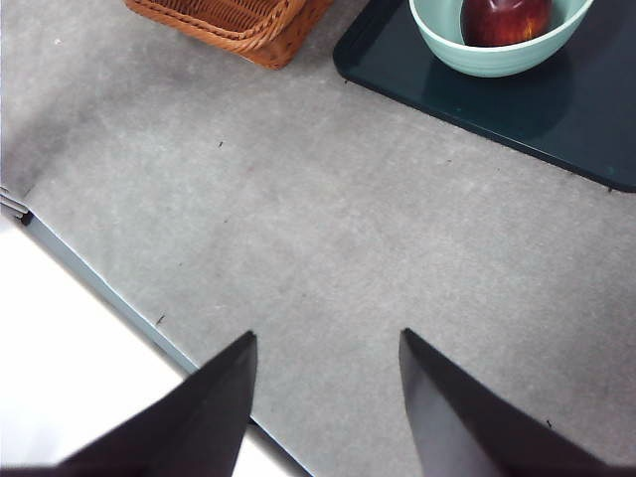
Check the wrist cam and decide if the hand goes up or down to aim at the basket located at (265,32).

Go up to aim at the basket.

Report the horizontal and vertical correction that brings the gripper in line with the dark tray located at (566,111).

Shift 16.6 cm to the right and 4.0 cm up.

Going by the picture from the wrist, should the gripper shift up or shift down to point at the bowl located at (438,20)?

The answer is up.

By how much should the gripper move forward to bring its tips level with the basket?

Estimated 27.4 cm.

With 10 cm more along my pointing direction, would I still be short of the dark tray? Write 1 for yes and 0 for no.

1

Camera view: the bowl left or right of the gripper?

Easy: right.

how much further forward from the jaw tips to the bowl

Approximately 27.3 cm.

